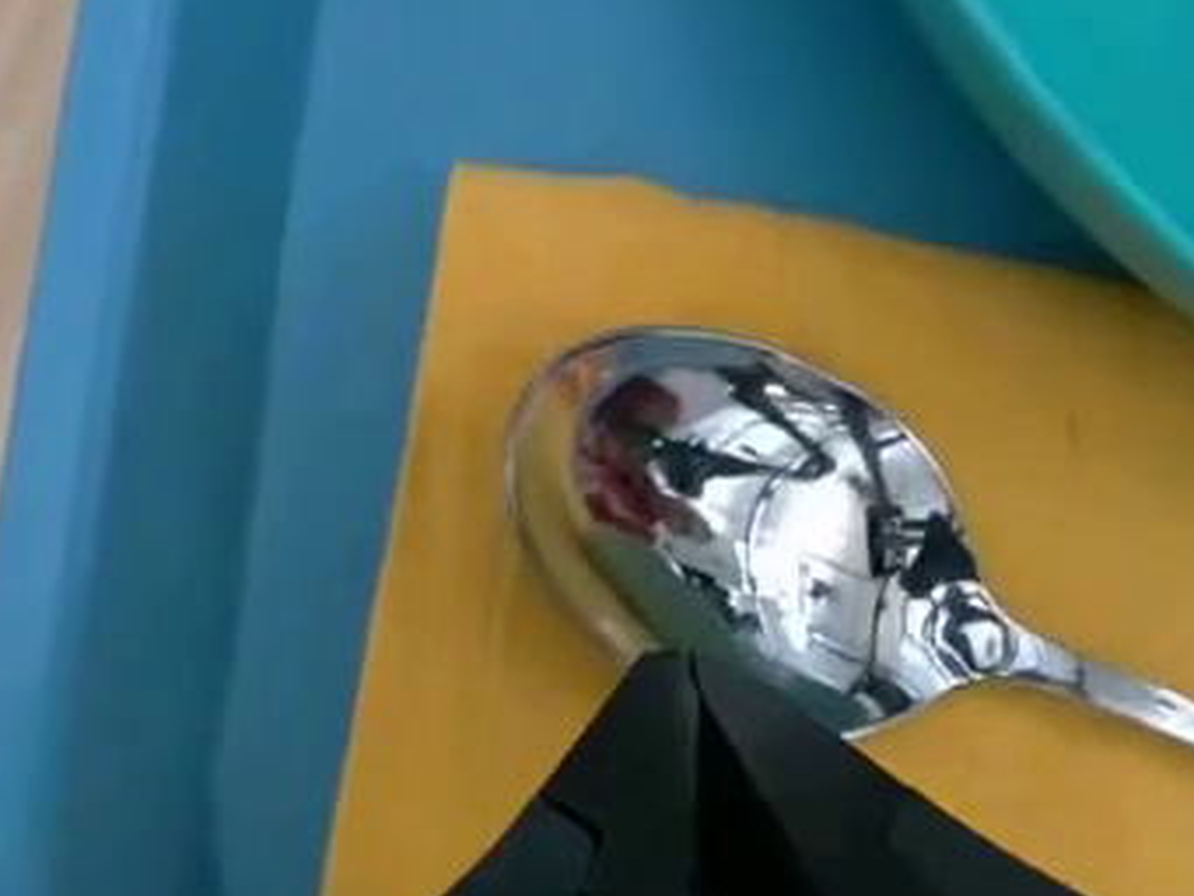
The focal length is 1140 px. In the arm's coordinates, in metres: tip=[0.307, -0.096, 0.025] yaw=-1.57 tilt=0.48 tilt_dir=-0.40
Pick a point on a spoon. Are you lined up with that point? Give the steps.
Spoon: pixel (737, 502)
Going straight down, the gripper lands at: (620, 674)
Error right in the image ~ 0.009 m
Error up in the image ~ 0.019 m
Image right, in the arm's axes = (cos(yaw), sin(yaw)) = (cos(-1.57), sin(-1.57)) = (0.001, -1.000)
Image up, in the arm's axes = (-sin(yaw), cos(yaw)) = (1.000, 0.001)
Move = error right * image right + error up * image up = 0.009 * (0.001, -1.000) + 0.019 * (1.000, 0.001) = (0.019, -0.009) m
Goal = tip + move = (0.307, -0.096) + (0.019, -0.009) = (0.326, -0.105) m
Distance to move = sqrt(0.019**2 + (-0.009)**2) = 0.021 m
Lined up (within 0.02 m)? 0.021 >= 0.02, so no
